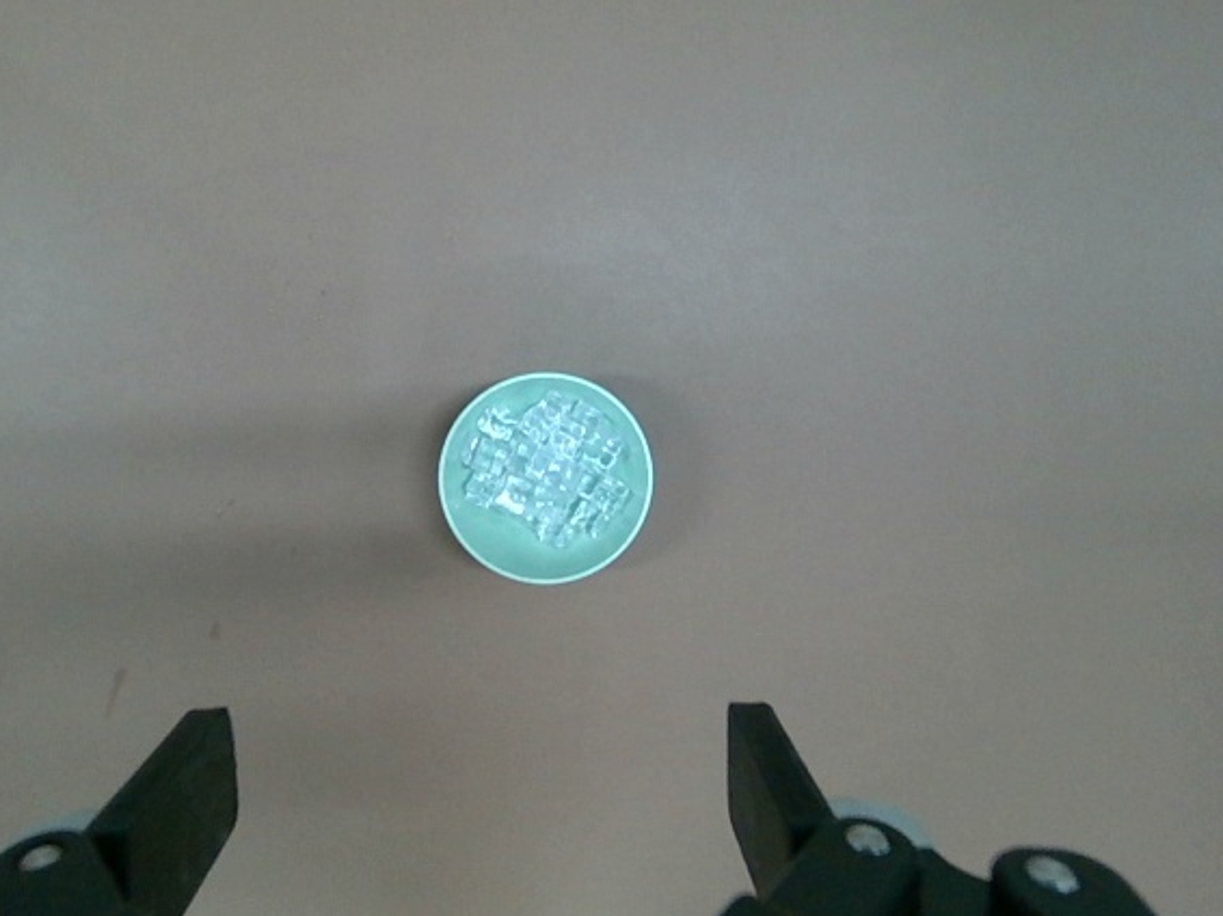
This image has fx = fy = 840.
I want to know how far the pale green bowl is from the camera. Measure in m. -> approximately 0.552m
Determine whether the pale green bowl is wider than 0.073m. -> yes
